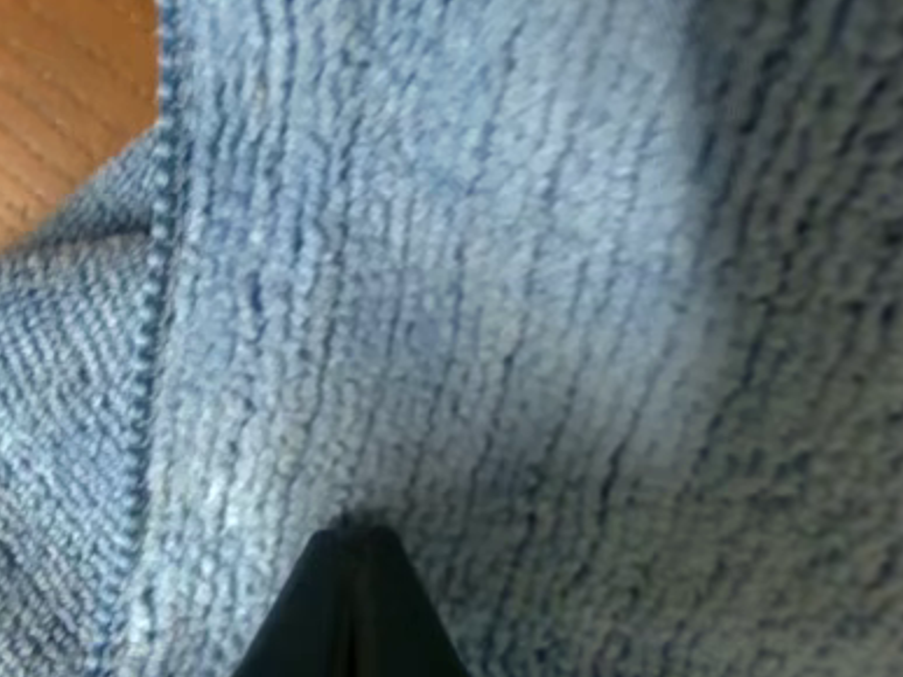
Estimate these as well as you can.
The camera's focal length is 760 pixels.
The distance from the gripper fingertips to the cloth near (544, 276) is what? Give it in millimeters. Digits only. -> 46
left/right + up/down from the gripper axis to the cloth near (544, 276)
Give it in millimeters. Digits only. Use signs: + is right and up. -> (24, 37)
